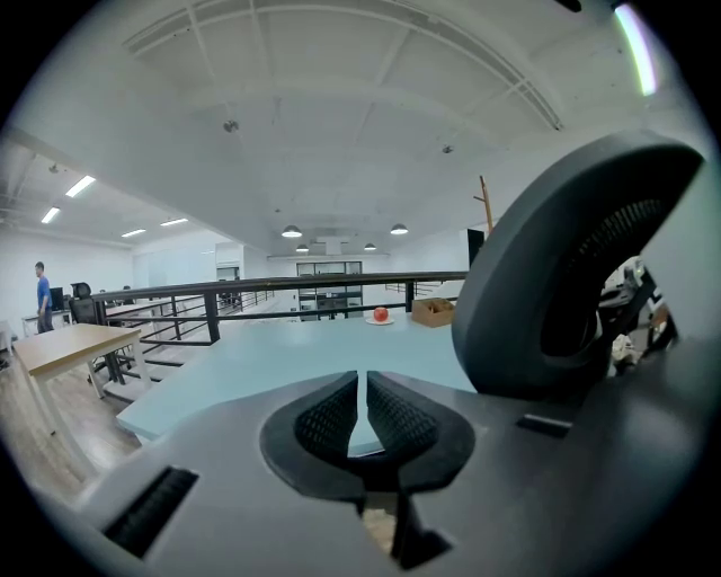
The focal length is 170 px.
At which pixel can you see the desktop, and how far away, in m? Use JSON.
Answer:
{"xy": [303, 349], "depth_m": 0.620}

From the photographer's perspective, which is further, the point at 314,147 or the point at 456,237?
the point at 456,237

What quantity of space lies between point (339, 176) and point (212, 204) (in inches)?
122.05

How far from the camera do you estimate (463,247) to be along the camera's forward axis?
4.595 meters

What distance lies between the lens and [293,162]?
3.240 metres

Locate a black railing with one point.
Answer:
(224,296)

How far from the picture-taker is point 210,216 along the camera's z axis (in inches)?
106.65

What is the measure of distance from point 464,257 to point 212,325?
222.25 inches

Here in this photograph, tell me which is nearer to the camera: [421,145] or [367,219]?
[421,145]

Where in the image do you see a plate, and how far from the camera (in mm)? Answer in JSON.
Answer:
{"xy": [386, 321], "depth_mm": 921}

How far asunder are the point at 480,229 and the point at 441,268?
1.938m

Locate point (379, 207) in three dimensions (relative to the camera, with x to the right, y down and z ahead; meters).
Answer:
(0.669, -2.923, 5.857)

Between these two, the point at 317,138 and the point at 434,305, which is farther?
the point at 317,138

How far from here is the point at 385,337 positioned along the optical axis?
0.727 metres

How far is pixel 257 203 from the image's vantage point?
4.613m

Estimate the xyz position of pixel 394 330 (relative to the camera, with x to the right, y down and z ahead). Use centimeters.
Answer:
(16.6, 20.9, 80.7)

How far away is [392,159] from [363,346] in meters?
4.358

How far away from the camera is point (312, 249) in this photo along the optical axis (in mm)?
8066

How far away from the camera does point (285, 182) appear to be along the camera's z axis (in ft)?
12.767

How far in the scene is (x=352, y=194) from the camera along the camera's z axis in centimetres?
492.9
